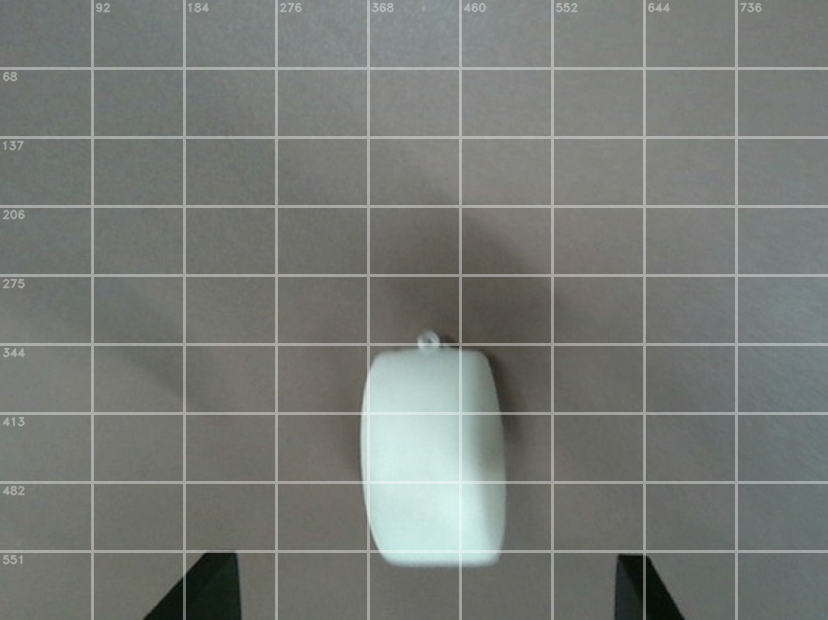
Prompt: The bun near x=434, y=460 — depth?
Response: 16.8 centimeters.

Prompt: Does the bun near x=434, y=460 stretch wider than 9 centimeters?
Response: No.

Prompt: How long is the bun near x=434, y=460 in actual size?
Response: 6.7 centimeters.

